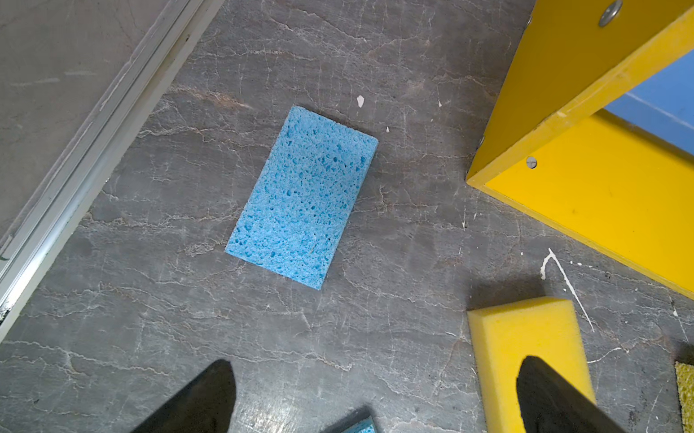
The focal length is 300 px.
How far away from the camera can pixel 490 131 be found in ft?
0.777

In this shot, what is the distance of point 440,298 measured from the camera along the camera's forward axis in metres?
0.235

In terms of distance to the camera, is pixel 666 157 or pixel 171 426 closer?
pixel 171 426

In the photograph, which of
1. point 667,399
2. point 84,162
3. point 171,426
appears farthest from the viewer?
point 84,162

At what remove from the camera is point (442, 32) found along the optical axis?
0.895 ft

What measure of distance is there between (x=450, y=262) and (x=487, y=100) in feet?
0.470

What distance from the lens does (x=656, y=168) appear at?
235 millimetres

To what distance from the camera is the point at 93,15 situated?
0.282m

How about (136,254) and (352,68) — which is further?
(352,68)

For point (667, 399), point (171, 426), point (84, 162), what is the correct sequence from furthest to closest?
point (84, 162), point (667, 399), point (171, 426)

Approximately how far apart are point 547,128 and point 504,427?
0.591ft

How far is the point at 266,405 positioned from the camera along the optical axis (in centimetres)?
22.7

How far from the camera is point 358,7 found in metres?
0.278

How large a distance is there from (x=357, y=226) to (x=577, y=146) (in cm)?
20.1

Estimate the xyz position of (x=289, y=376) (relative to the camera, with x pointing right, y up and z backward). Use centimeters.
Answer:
(-4.1, -11.0, -22.9)

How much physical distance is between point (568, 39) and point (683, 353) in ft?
0.855

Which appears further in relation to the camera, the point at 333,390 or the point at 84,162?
the point at 84,162

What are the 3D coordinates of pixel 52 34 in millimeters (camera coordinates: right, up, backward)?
(-234, 137, -263)

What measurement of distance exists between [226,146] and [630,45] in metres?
0.258

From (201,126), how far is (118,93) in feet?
0.422

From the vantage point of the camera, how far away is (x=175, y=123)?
10.37 inches

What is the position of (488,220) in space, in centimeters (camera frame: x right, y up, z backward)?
(12.0, -0.3, -24.4)

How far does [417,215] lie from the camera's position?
0.246m
